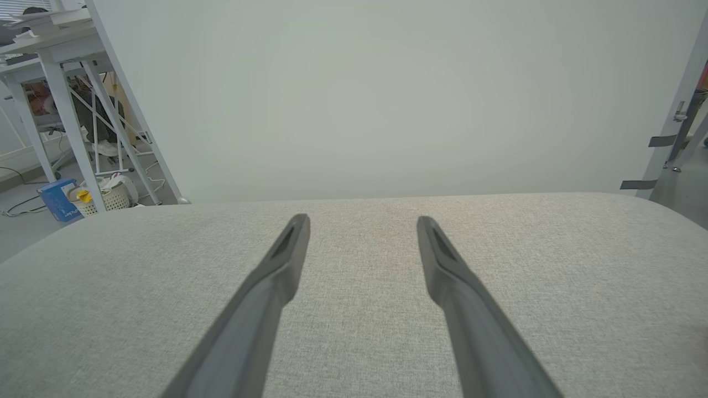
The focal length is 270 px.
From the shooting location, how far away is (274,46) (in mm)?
493

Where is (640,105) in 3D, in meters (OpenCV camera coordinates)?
(0.474, -0.153, 0.423)

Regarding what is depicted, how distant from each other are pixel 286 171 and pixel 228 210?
0.615 ft

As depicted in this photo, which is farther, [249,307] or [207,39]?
[207,39]

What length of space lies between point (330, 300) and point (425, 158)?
0.36 m

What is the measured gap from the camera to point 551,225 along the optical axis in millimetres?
318

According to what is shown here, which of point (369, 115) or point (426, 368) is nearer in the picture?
point (426, 368)

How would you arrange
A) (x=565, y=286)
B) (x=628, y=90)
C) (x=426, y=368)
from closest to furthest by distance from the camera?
(x=426, y=368) < (x=565, y=286) < (x=628, y=90)

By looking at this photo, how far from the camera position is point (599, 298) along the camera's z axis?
224 millimetres

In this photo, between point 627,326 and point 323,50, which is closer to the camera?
point 627,326

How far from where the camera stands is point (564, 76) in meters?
0.42

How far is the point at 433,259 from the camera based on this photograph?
0.09 m

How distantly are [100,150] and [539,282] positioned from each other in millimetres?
2416

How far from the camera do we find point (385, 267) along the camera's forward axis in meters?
0.28

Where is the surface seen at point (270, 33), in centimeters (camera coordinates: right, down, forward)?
(-14.7, -29.6, 48.5)

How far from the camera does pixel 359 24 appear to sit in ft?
1.46

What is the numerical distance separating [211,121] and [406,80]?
42.3 centimetres

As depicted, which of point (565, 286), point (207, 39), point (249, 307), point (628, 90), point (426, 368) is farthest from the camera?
point (207, 39)

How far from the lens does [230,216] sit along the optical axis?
425 millimetres

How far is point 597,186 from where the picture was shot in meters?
0.50

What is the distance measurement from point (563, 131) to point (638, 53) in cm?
14.6

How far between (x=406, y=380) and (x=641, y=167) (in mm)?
603

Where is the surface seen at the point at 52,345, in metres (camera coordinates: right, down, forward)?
(-0.295, 0.146, 0.249)
